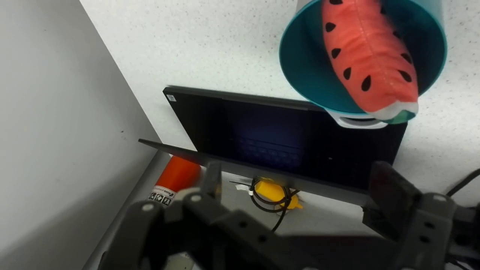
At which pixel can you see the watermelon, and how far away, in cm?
[369, 56], 20.0 cm

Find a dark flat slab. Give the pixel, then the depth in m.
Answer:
[269,138], 0.441 m

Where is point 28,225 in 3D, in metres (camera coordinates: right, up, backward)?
(-0.360, -0.152, -0.465)

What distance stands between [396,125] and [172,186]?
0.468 meters

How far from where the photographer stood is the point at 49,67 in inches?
17.41

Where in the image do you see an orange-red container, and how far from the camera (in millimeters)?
[178,174], 637 millimeters

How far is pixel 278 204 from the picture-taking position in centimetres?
59.8

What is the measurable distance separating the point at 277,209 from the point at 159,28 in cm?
41.6

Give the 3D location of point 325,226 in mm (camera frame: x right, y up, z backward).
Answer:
(184, -198, -596)

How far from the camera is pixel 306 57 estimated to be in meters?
0.255

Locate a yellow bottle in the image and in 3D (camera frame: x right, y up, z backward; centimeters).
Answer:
(271,191), at (6.3, -11.7, -56.9)

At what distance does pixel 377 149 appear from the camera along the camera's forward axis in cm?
36.2

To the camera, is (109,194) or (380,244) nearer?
(380,244)

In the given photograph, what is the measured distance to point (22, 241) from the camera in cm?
46.3

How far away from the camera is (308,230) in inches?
23.57

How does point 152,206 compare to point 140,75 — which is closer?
point 152,206

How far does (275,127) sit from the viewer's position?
0.413 metres

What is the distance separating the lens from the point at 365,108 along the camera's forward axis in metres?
0.204

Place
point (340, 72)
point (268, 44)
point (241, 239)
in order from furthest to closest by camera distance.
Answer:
point (268, 44) → point (340, 72) → point (241, 239)

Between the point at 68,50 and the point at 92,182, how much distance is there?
0.266 metres

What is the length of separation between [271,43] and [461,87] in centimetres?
19.8
